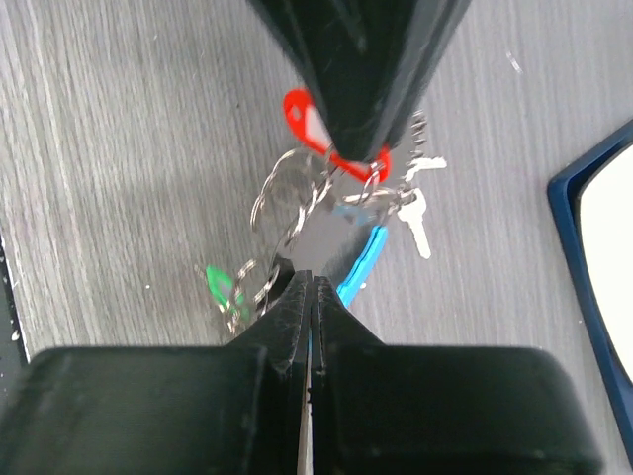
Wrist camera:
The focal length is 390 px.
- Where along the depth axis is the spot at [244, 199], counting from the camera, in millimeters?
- 227 millimeters
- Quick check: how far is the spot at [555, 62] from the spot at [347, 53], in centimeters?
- 35.2 centimeters
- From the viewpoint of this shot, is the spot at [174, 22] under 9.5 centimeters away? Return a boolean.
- False
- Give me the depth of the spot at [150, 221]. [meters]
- 0.205 meters
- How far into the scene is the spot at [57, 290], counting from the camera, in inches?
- 7.4 inches
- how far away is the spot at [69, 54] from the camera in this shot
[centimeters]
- 18.8 centimeters
